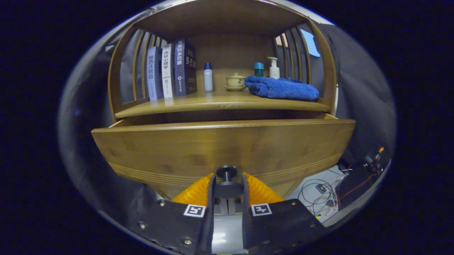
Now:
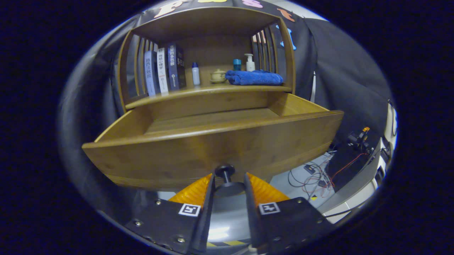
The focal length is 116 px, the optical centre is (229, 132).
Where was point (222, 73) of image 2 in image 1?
[240, 79]
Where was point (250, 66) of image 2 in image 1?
[274, 73]
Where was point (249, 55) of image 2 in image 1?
[274, 59]
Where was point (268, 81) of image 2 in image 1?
[303, 95]
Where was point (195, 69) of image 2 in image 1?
[208, 72]
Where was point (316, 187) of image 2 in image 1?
[323, 207]
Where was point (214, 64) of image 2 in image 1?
[231, 67]
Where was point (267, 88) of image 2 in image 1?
[304, 105]
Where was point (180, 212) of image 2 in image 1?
on the gripper
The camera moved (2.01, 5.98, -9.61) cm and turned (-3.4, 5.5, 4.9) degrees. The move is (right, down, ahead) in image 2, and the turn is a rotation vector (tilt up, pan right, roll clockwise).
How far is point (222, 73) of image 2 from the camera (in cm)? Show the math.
Match in image 1: (240, 79)
Lens distortion: too large to triangulate
Estimated depth ~ 46.5 cm
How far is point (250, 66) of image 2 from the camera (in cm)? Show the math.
Match in image 1: (274, 73)
Lens distortion: too large to triangulate
Estimated depth ~ 48.7 cm
